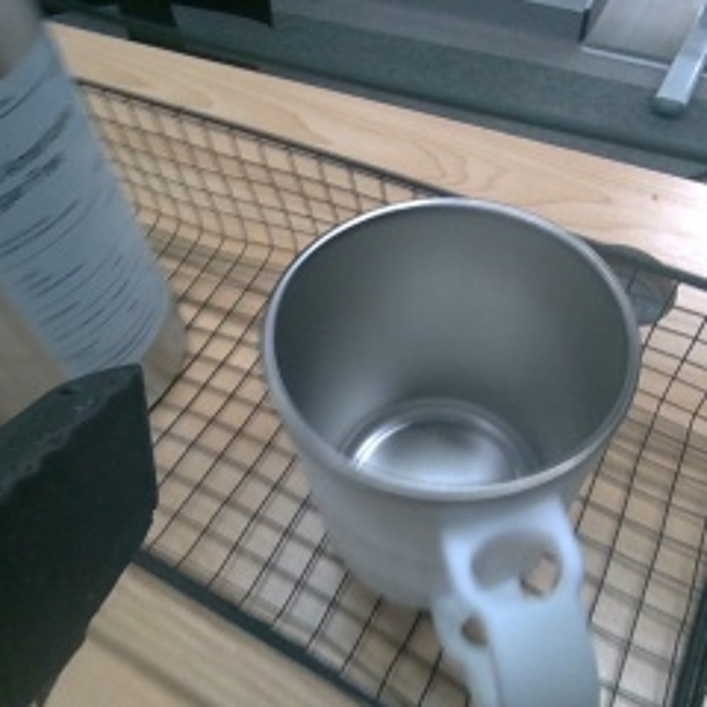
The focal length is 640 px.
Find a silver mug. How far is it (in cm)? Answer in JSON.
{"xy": [452, 393], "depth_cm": 21.9}
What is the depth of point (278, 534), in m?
0.23
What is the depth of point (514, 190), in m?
0.33
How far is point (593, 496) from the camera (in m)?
0.23
